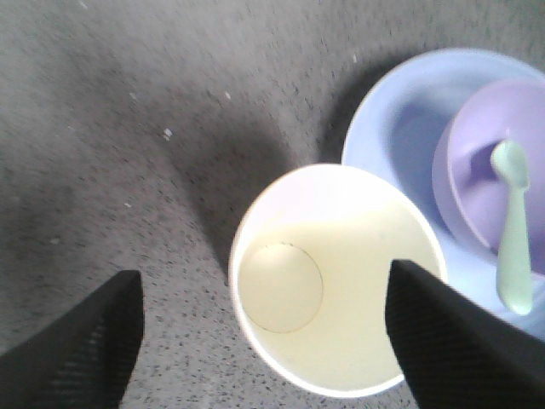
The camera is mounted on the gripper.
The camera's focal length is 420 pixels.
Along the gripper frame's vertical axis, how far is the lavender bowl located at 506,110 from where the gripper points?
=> Up: 1.0 cm.
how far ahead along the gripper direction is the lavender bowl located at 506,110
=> Roughly 19.9 cm.
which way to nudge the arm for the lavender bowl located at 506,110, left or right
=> Right.
